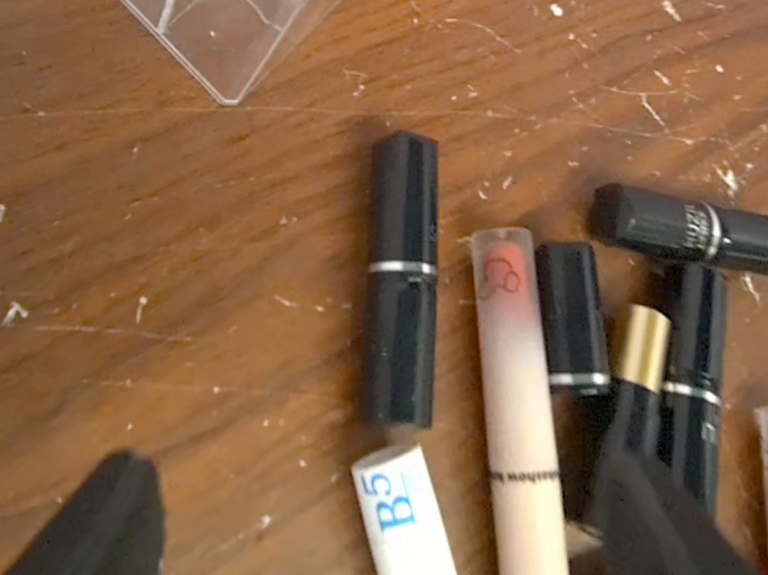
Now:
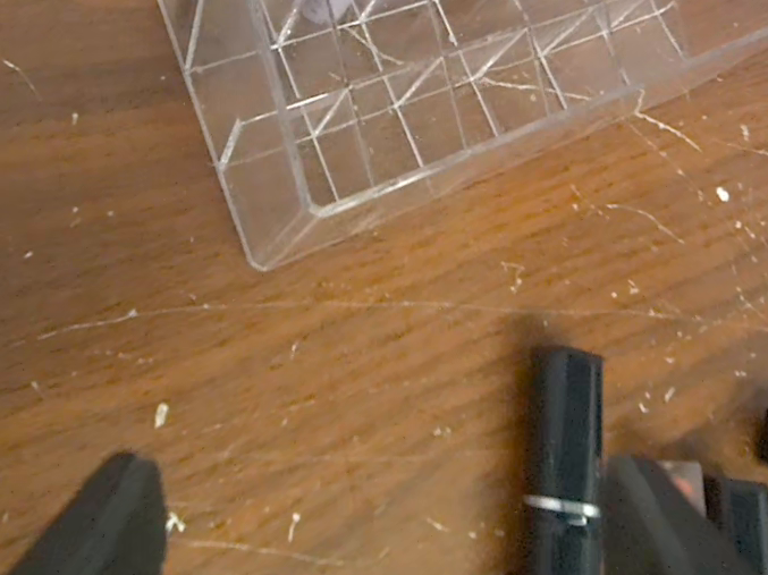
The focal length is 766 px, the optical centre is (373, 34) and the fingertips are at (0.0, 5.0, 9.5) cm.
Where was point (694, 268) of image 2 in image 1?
[530, 74]
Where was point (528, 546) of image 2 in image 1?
[372, 309]
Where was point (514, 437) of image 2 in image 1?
[359, 221]
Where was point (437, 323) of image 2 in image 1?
[281, 125]
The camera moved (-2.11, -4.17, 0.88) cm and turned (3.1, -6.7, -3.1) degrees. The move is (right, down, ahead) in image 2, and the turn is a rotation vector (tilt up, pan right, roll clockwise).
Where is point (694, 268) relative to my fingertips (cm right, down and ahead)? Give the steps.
Match in image 1: (530, 74)
Lens distortion: small, but non-square pixels can throw off triangulation
Depth ~ 26.1 cm
Right of the camera ~ 10.9 cm
Down from the camera ~ 7.4 cm
From the fingertips = (right, down, depth) - fingertips = (10.9, 7.4, 26.1) - (0.0, 5.0, 9.5) = (10.9, 2.4, 16.6) cm
Would the fingertips close on that exact spot? no
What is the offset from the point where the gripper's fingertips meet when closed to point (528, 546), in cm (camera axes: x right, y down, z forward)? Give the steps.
Match in image 1: (372, 309)
Lens distortion: small, but non-square pixels can throw off triangulation
Depth ~ 20.0 cm
Right of the camera ~ 4.0 cm
Down from the camera ~ 12.4 cm
From the fingertips = (right, down, depth) - fingertips = (4.0, 12.4, 20.0) - (0.0, 5.0, 9.5) = (4.0, 7.4, 10.5) cm
Would the fingertips close on that exact spot? no
